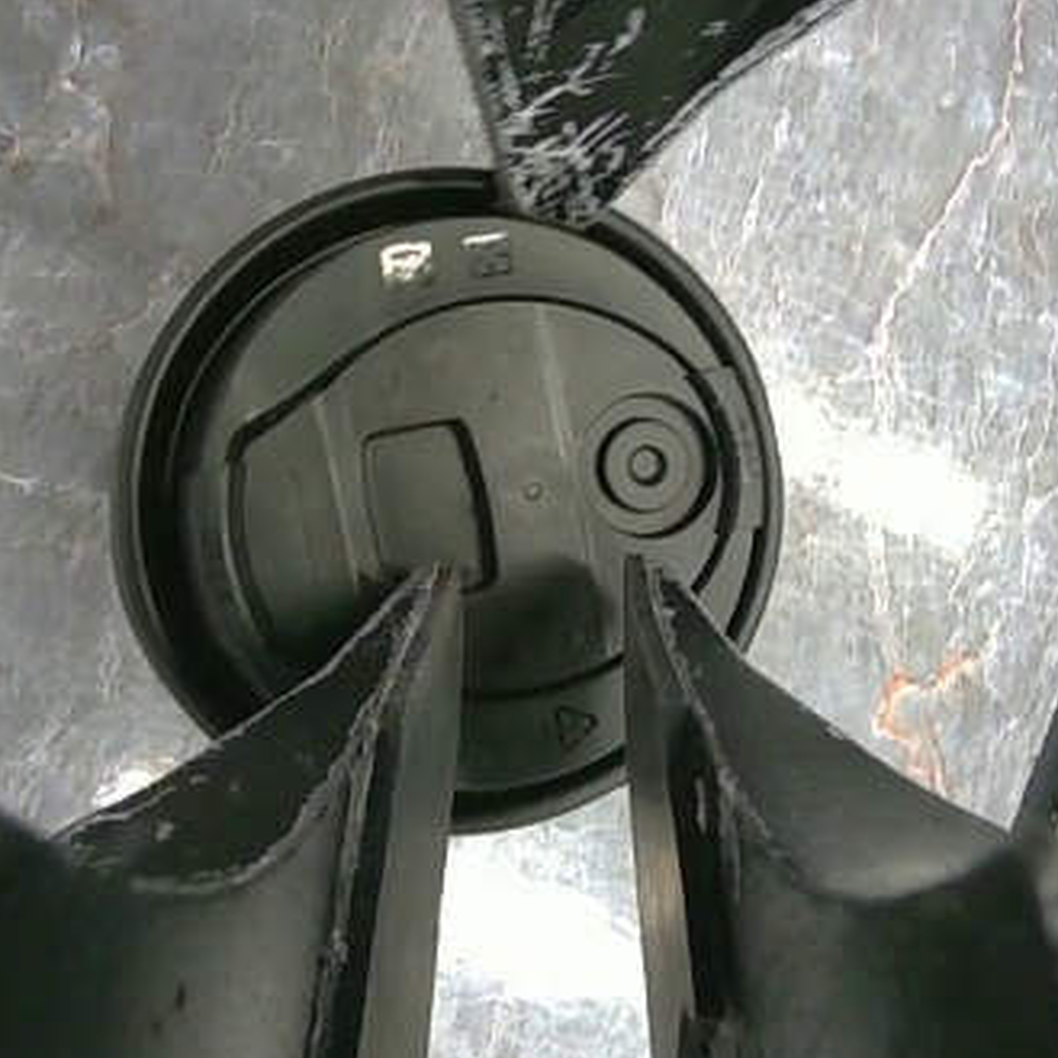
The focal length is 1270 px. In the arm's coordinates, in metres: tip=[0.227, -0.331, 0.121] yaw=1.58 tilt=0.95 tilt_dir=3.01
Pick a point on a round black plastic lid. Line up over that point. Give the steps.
Round black plastic lid: at (416, 381)
Going straight down, the gripper lands at: (531, 590)
Offset right in the image ≈ -0.014 m
Offset up in the image ≈ 0.025 m
Image right, in the arm's axes = (cos(yaw), sin(yaw)) = (cos(1.58), sin(1.58)) = (-0.009, 1.000)
Image up, in the arm's axes = (-sin(yaw), cos(yaw)) = (-1.000, -0.009)
Move = offset right × image right + offset up × image up = -0.014 × (-0.009, 1.000) + 0.025 × (-1.000, -0.009) = (-0.025, -0.014) m
Goal = tip + move = (0.227, -0.331) + (-0.025, -0.014) = (0.202, -0.345) m
Length of the move = √((-0.025)² + (-0.014)²) = 0.029 m
Already lined up (within 0.02 m)? 0.029 ≥ 0.02, so no
